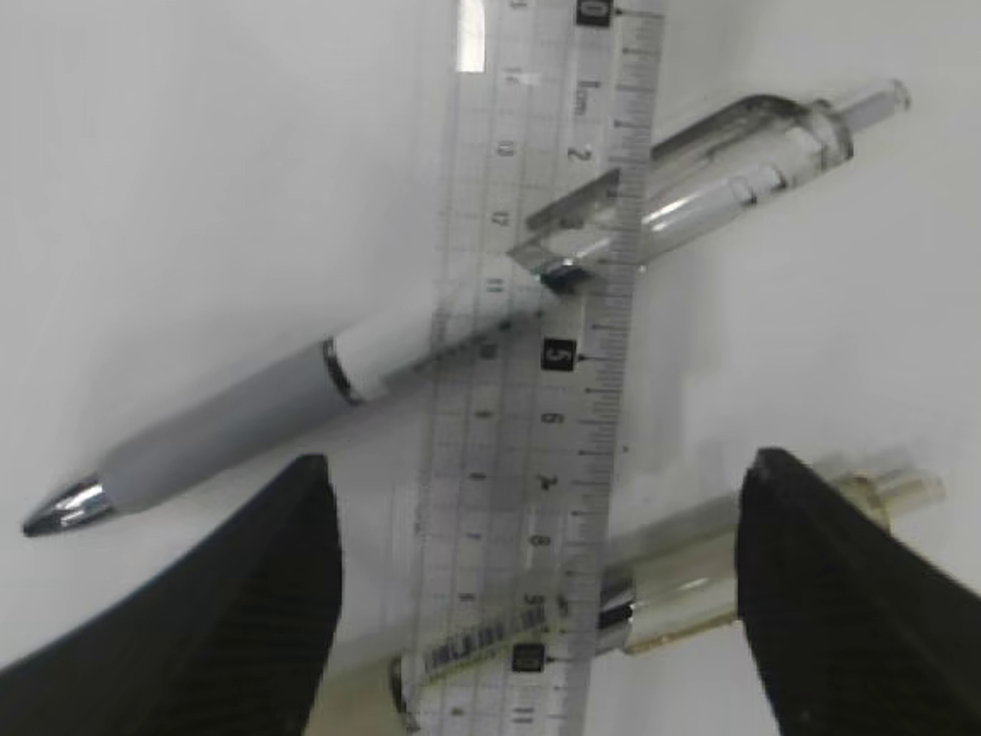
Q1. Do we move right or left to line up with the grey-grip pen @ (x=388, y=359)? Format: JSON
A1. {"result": "left"}

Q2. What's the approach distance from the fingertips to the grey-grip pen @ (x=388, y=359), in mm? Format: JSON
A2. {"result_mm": 12}

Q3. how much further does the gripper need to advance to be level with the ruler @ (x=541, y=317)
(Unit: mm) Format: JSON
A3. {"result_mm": 15}

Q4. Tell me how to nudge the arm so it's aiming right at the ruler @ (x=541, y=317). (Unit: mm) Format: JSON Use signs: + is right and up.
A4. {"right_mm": 1, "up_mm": 18}

